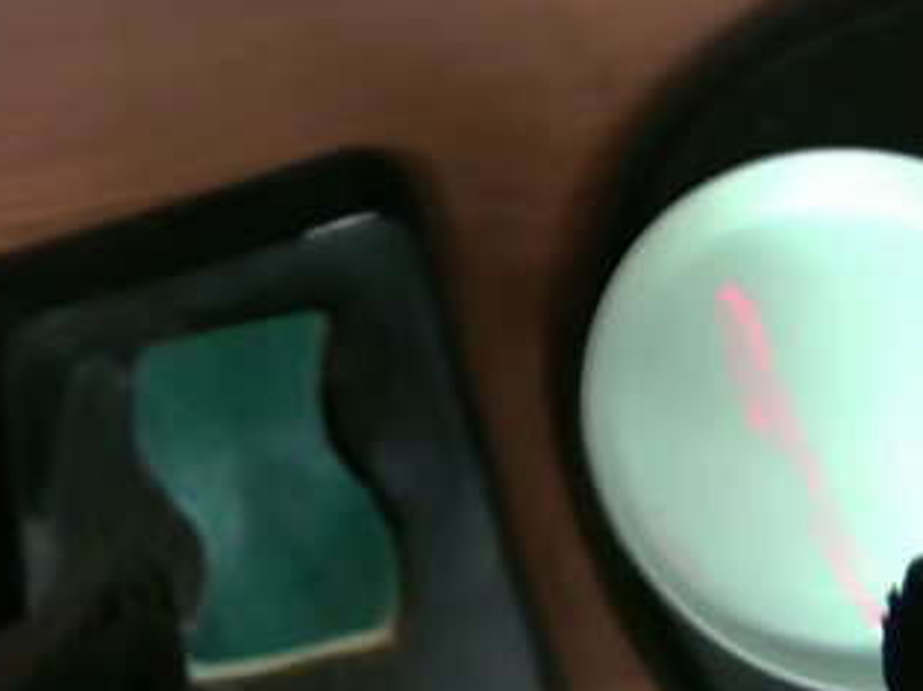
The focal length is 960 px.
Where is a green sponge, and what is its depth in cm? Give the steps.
Position in the image: (301, 586)
Endpoints: (226, 327), (304, 659)
Size in the image = sqrt((304 - 226)^2 + (659 - 327)^2) = 341 px
True size: about 11.4 cm
Distance = focal length * true size / size in the image = 960 * 11.4 / 341 = 32.1 cm
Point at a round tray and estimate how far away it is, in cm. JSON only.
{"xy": [824, 74], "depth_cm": 38.5}
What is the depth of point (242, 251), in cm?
37.6
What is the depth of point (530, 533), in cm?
33.1
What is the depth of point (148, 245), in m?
0.359
